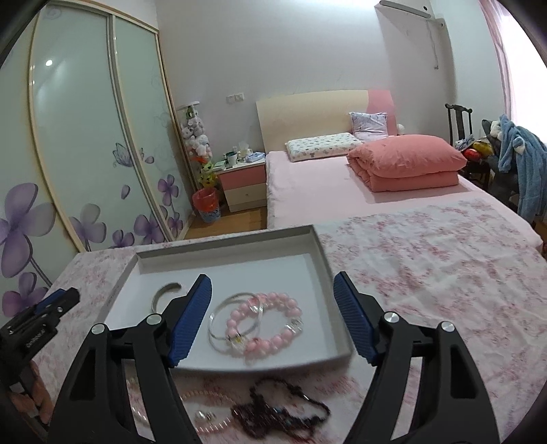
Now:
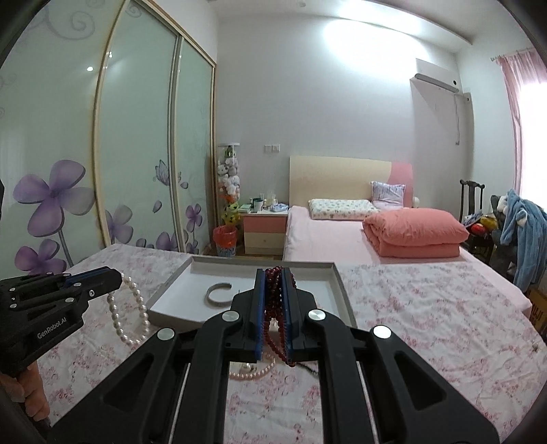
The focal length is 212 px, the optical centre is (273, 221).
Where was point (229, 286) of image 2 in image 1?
[178, 286]
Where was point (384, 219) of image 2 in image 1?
[370, 150]
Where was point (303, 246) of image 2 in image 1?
[285, 194]
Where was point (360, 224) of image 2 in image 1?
[344, 158]
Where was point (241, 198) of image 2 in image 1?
[214, 156]
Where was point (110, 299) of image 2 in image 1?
moved
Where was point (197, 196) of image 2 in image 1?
[166, 167]
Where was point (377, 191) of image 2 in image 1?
[357, 122]
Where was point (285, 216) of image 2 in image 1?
[263, 164]
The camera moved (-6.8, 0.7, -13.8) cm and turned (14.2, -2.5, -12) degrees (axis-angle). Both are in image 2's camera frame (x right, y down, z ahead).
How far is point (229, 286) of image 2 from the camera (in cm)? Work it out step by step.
In image 1: (178, 286)
Lens distortion: too large to triangulate
Depth by eye: about 40.3 cm
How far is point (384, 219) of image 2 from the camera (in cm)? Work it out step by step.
In image 1: (370, 150)
Lens distortion: too large to triangulate
Depth by eye: about 121.9 cm
